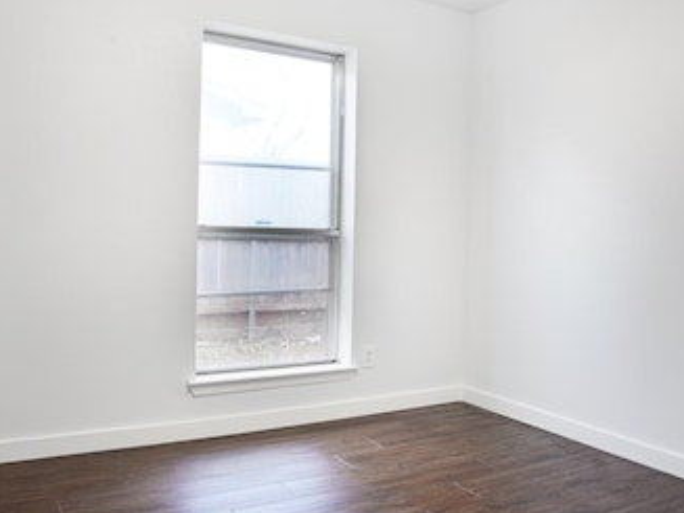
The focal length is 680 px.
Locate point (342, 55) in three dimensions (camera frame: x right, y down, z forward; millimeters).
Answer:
(4, -1170, 3916)

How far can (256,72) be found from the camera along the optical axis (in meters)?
3.69

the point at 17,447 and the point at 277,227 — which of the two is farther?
the point at 277,227

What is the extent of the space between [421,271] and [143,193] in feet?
5.67

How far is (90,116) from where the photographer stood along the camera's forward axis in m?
3.15

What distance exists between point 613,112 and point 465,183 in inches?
44.8

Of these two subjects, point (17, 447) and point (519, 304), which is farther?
point (519, 304)

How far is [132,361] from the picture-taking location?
3292 millimetres

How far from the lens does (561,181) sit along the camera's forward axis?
3.62 metres

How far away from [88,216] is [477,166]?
2314 mm

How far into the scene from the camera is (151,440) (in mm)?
3330

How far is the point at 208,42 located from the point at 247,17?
247 millimetres

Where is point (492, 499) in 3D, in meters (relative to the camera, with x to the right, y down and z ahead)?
(0.61, 0.98, 2.73)

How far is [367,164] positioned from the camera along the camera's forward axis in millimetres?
3921

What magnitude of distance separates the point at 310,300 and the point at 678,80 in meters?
2.21

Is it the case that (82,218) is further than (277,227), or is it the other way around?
(277,227)

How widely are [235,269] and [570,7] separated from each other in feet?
7.49

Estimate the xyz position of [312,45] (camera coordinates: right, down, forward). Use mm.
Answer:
(-159, -1176, 3745)

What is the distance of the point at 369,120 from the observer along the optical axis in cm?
391

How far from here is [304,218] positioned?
3870mm

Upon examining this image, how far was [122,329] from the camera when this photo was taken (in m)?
3.26
